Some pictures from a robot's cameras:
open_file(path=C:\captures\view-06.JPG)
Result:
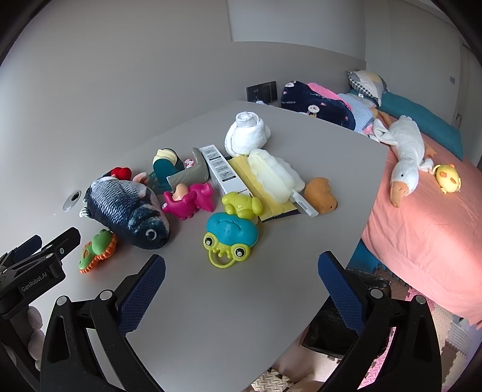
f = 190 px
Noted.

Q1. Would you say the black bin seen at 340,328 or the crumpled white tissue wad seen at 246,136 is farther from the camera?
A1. the black bin

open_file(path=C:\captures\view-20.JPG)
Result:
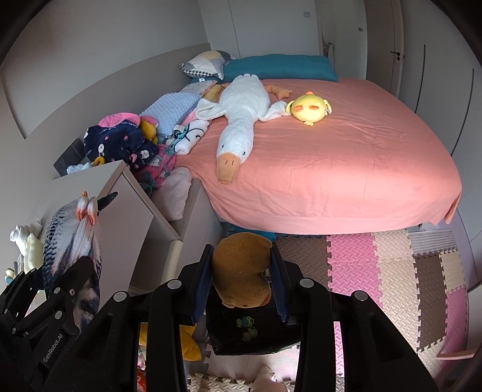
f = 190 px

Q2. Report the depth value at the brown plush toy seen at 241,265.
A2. 10.1 cm

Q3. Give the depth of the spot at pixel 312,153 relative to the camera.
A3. 66.4 cm

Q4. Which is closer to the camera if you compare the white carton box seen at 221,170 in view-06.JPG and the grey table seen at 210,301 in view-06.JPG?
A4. the grey table

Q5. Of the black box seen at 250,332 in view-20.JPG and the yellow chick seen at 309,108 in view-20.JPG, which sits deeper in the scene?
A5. the yellow chick

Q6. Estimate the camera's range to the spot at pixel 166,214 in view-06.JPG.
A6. 23.7 cm

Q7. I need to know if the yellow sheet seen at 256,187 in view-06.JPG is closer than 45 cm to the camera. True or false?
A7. true

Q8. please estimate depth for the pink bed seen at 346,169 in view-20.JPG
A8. 61.6 cm

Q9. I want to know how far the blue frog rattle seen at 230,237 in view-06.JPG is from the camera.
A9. 17.7 cm

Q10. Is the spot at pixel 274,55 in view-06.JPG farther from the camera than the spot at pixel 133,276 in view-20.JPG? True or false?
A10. true

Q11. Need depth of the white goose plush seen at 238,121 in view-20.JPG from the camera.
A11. 70.7 cm

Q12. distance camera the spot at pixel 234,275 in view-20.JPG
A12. 10.0 cm

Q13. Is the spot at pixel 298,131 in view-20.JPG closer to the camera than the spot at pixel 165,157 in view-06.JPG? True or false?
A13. false

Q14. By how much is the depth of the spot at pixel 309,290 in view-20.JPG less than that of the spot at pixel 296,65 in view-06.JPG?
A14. 60.7 cm

